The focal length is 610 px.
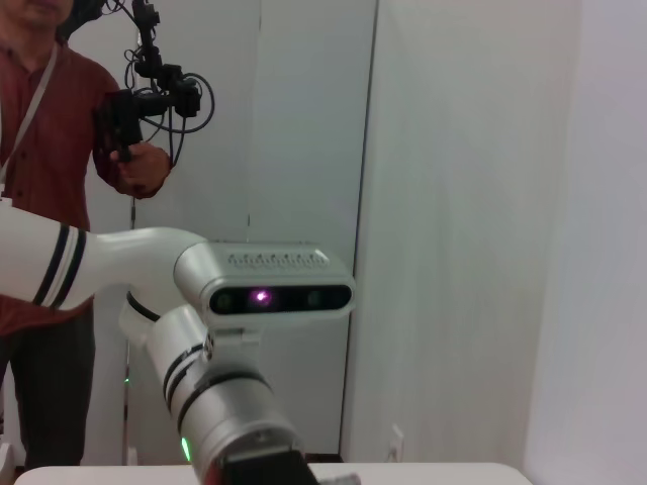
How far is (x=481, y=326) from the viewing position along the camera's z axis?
1.35 meters

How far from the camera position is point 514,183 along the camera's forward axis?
1.27 metres

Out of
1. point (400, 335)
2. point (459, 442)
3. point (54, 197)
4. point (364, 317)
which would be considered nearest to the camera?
point (54, 197)

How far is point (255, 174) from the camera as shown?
2.26 m

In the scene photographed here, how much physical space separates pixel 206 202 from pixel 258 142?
291mm

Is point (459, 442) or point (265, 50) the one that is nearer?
point (459, 442)

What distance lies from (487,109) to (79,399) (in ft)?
3.53

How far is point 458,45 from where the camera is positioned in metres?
1.56

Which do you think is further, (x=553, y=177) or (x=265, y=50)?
(x=265, y=50)

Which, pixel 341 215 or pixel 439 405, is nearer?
pixel 439 405

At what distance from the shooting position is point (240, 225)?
2.29 metres

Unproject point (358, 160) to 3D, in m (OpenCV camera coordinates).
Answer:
(0.104, -0.316, 2.279)

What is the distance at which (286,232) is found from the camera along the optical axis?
7.561 feet

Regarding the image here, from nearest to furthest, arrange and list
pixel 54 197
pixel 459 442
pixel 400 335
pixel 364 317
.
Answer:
pixel 54 197 → pixel 459 442 → pixel 400 335 → pixel 364 317

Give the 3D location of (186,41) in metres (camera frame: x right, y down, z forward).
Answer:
(-0.504, -0.712, 2.161)

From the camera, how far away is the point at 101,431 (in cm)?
235.9

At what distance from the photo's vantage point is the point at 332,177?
2283 mm

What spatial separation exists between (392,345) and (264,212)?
0.73 metres

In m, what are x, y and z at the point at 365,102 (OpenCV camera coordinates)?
(0.128, -0.522, 2.245)

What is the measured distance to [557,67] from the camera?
1150 millimetres

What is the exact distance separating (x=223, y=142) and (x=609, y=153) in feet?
5.62

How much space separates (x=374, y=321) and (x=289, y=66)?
96.0cm

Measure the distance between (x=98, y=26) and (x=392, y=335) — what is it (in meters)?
1.41
